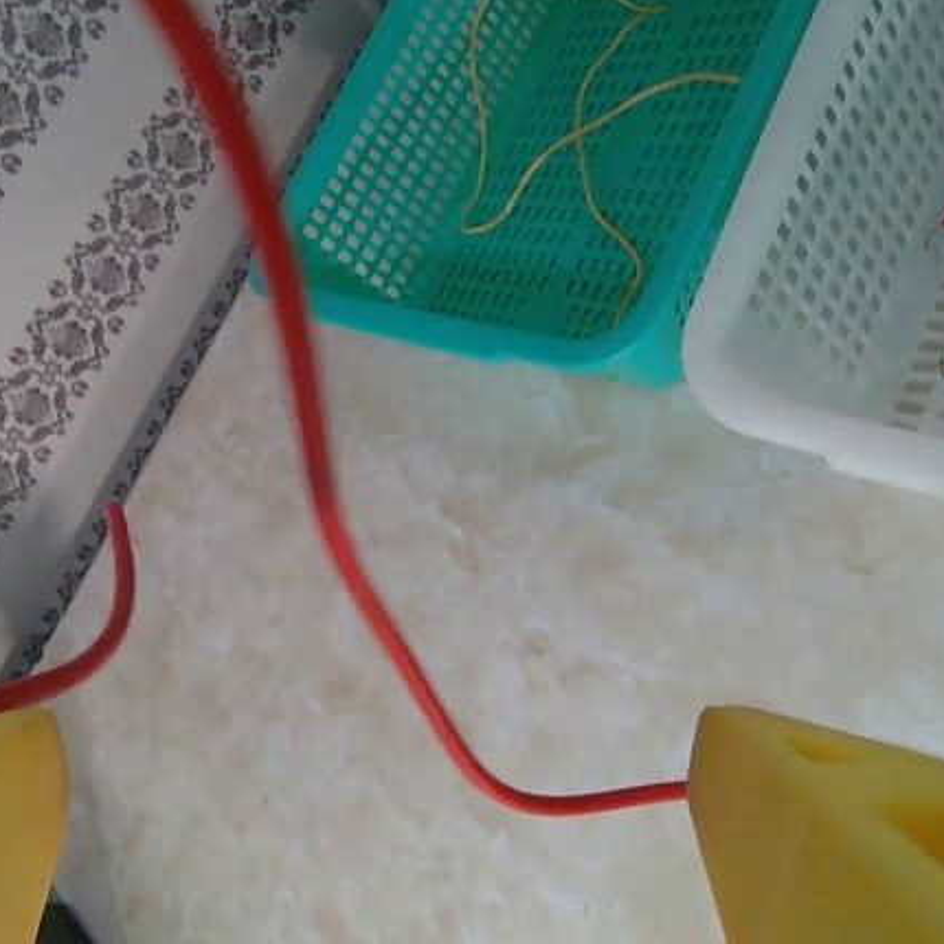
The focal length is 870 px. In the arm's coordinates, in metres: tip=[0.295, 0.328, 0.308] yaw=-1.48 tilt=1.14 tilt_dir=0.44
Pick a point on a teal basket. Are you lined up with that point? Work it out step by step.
Teal basket: at (532, 290)
Going straight down, the gripper lands at: (890, 901)
Error right in the picture ~ -0.093 m
Error up in the picture ~ 0.315 m
Picture right, in the arm's axes = (cos(yaw), sin(yaw)) = (cos(-1.48), sin(-1.48)) = (0.091, -0.996)
Picture up, in the arm's axes = (-sin(yaw), cos(yaw)) = (0.996, 0.091)
Move = error right * picture right + error up * picture up = -0.093 * (0.091, -0.996) + 0.315 * (0.996, 0.091) = (0.305, 0.121) m
Goal = tip + move = (0.295, 0.328) + (0.305, 0.121) = (0.600, 0.449) m
Length of the move = sqrt(0.305**2 + 0.121**2) = 0.328 m
Lined up (within 0.02 m)? 0.328 >= 0.02, so no
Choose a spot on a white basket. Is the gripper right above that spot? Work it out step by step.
White basket: at (844, 317)
Going straight down, the gripper lands at: (890, 901)
Error right in the picture ~ 0.052 m, after correcting for the viewing angle (in raw pixels, the point is left of the landing spot)
Error up in the picture ~ 0.203 m
Picture right, in the arm's axes = (cos(yaw), sin(yaw)) = (cos(-1.48), sin(-1.48)) = (0.091, -0.996)
Picture up, in the arm's axes = (-sin(yaw), cos(yaw)) = (0.996, 0.091)
Move = error right * picture right + error up * picture up = 0.052 * (0.091, -0.996) + 0.203 * (0.996, 0.091) = (0.207, -0.033) m
Goal = tip + move = (0.295, 0.328) + (0.207, -0.033) = (0.502, 0.295) m
Length of the move = sqrt(0.207**2 + (-0.033)**2) = 0.210 m
Lined up (within 0.02 m)? 0.210 >= 0.02, so no
